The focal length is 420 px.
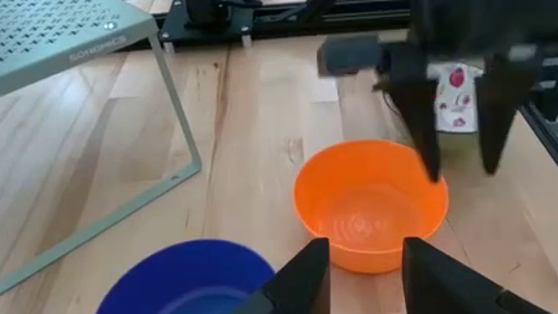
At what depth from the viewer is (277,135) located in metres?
0.448

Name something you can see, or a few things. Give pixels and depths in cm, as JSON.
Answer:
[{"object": "blue bowl", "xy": [184, 295], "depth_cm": 31.0}]

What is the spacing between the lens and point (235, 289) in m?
0.307

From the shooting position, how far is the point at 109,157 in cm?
45.3

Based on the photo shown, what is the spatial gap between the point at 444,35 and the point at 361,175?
6.12 inches

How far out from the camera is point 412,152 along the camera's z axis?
1.118 ft

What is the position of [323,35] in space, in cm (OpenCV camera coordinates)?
(6.5, -17.1, 60.4)

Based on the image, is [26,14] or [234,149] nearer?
[26,14]

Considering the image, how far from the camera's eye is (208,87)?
0.532 meters

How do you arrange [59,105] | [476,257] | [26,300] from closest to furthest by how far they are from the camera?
1. [476,257]
2. [26,300]
3. [59,105]

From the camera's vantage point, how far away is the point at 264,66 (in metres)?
0.556

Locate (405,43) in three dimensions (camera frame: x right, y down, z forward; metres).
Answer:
(0.077, -0.069, 0.253)

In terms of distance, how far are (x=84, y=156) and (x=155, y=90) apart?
12.5cm

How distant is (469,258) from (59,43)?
33.1 centimetres

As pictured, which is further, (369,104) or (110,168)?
(369,104)

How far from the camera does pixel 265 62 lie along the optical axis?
564 millimetres

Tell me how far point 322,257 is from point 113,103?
0.489 metres

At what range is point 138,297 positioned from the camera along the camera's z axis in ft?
0.949
